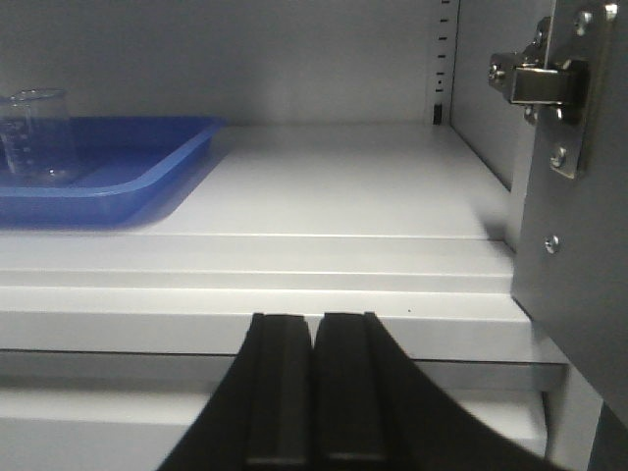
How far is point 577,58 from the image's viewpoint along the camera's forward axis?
0.598ft

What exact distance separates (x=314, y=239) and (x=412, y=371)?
22.7cm

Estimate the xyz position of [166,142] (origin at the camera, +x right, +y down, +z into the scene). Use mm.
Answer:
(-161, -84, 536)

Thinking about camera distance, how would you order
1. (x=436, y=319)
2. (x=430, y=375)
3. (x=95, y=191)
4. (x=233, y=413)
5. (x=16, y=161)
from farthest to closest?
1. (x=16, y=161)
2. (x=95, y=191)
3. (x=430, y=375)
4. (x=436, y=319)
5. (x=233, y=413)

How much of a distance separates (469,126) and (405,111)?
13.0cm

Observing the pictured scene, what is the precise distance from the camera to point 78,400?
263 millimetres

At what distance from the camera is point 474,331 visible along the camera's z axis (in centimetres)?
23.0

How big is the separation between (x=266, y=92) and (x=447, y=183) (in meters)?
0.316

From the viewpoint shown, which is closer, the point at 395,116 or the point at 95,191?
the point at 95,191

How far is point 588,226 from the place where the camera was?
0.181 meters

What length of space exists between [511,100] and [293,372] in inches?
6.65

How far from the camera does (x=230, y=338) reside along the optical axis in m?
0.238

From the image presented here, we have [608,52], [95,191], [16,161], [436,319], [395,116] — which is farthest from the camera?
[395,116]

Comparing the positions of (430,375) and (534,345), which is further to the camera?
(430,375)

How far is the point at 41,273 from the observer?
0.903ft

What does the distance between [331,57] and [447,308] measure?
17.99 inches

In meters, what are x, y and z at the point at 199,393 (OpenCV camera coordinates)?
(-0.059, 0.092, 0.256)

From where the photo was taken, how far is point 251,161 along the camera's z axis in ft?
1.611

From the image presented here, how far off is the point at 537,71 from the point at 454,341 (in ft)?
0.414

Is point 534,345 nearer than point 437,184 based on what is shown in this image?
Yes

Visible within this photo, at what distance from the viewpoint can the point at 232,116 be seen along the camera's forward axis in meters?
0.652

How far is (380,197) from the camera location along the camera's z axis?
386 millimetres

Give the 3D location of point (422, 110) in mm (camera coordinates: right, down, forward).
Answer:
(143, -142, 634)
